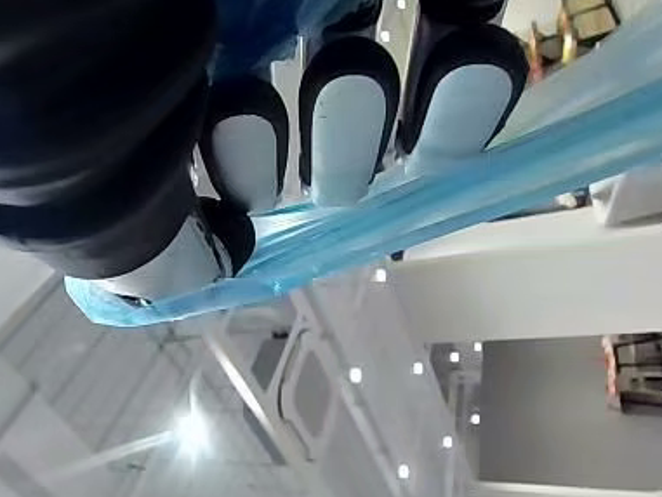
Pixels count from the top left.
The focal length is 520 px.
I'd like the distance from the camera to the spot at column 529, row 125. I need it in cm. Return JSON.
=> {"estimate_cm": 13.1}
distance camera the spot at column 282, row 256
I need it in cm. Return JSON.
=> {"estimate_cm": 14.4}
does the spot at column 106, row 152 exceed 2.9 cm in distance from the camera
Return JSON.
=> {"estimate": true}
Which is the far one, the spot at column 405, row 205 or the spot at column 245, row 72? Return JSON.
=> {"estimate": "spot at column 405, row 205"}
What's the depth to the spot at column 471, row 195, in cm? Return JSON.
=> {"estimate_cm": 13.4}
